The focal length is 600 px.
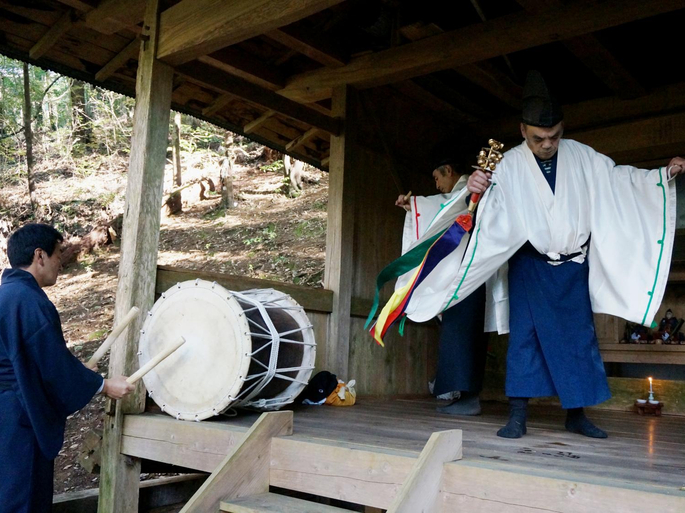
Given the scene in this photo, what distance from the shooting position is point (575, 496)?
155 cm

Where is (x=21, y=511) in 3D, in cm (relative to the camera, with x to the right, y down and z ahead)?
(-119, 95, 224)

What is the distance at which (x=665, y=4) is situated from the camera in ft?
8.79

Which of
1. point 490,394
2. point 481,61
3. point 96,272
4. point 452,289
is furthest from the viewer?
point 96,272

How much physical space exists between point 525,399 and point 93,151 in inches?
518

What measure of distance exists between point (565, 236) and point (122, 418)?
7.33ft

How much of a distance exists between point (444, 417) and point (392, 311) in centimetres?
73

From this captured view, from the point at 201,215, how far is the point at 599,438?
1110cm

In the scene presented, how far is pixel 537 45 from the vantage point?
3.20 meters

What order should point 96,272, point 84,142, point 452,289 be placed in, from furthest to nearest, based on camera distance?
point 84,142, point 96,272, point 452,289

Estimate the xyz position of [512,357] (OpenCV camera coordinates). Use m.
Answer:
(0.71, 0.43, 2.52)

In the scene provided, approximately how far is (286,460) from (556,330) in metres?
1.19

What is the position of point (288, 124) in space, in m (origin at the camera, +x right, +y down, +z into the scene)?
(-0.45, -1.10, 5.04)

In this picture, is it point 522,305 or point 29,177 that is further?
point 29,177

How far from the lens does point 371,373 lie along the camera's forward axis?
13.6ft

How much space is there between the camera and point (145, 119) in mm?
3070

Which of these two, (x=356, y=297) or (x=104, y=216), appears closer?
(x=356, y=297)

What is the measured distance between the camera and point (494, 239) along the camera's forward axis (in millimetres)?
2606

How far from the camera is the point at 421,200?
12.2 feet

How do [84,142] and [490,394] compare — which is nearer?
[490,394]

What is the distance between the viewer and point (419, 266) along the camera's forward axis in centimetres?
276

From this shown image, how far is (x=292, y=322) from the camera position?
3.15 m

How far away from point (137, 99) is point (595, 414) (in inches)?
130
